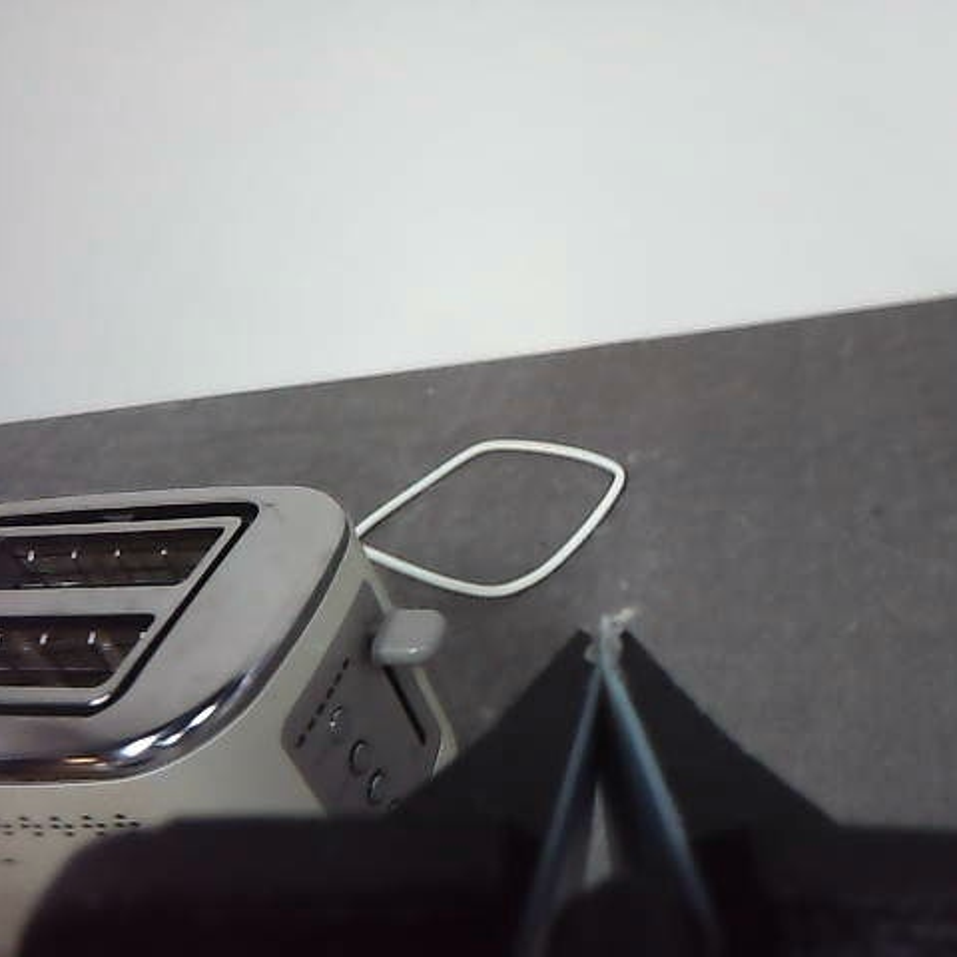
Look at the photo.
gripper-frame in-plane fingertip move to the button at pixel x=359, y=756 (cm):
10.4 to the left and 17.0 down
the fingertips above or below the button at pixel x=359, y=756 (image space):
above
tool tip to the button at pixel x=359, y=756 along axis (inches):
7.4
